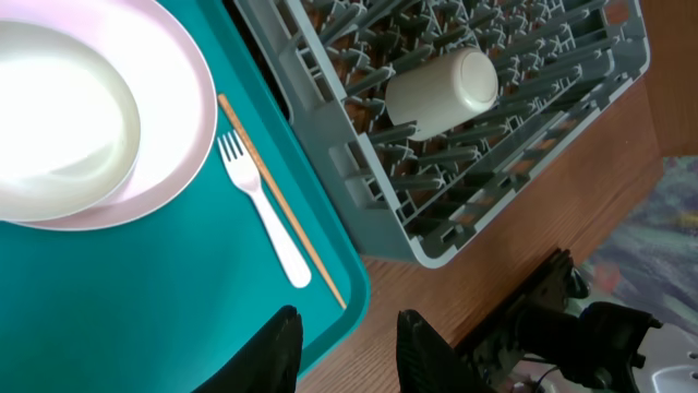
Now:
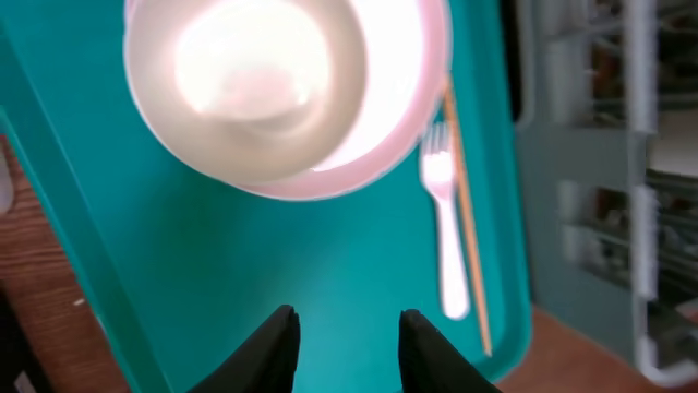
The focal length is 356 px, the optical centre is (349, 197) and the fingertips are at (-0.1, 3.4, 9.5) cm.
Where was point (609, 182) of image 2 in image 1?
[348, 138]
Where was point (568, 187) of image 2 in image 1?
[333, 151]
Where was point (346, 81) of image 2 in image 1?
[130, 120]
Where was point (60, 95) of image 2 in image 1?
out of view
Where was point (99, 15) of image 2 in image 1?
out of view
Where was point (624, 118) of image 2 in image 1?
[331, 92]
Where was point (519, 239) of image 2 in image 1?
[329, 206]
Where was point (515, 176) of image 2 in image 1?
[305, 159]
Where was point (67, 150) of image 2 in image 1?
out of view
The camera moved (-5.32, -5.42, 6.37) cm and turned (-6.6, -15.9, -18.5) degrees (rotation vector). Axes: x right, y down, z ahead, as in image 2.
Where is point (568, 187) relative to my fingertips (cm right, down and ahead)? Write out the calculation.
In image 1: (333, 151)
Lens distortion: small
With the camera's turn undone = (333, 151) rotated by (6.6, 15.9, 18.5) degrees = (456, 120)
Disparity in x = 456 − 568 = -112 px
Pixels from centre = 456 − 349 = 107 px
Depth = (focal length × move right − pixels from centre × move ahead) ÷ disparity = (356 × (-5.32) − 107 × 6.37) ÷ (-112) = (-1893.92 − 681.59) ÷ (-112) = -2575.51 ÷ (-112) = 23.0 cm
Right of the camera = (x − centre x) × depth ÷ focal length = (568 − 349) × 23.0 ÷ 356 = 14.1 cm
Down from the camera = (y − centre y) × depth ÷ focal length = (187 − 197) × 23.0 ÷ 356 = -0.6 cm
From the fingertips = (right, down, depth) − fingertips = (14.1, -0.6, 23.0) − (-0.1, 3.4, 9.5) = (14.2, -4.0, 13.5) cm
Between the fingers? no
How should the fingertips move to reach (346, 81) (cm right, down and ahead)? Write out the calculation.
In image 1: (130, 120)
Lens distortion: small
With the camera's turn undone = (130, 120) rotated by (6.6, 15.9, 18.5) degrees = (280, 40)
Disparity in x = 280 − 346 = -66 px
Pixels from centre = 280 − 349 = -69 px
Depth = (focal length × move right − pixels from centre × move ahead) ÷ disparity = (356 × (-5.32) − (-69) × 6.37) ÷ (-66) = (-1893.92 − (-439.53)) ÷ (-66) = -1454.39 ÷ (-66) = 22.0 cm
Right of the camera = (x − centre x) × depth ÷ focal length = (346 − 349) × 22.0 ÷ 356 = -0.2 cm
Down from the camera = (y − centre y) × depth ÷ focal length = (81 − 197) × 22.0 ÷ 356 = -7.2 cm
From the fingertips = (right, down, depth) − fingertips = (-0.2, -7.2, 22.0) − (-0.1, 3.4, 9.5) = (-0.1, -10.6, 12.5) cm
Between the fingers? no
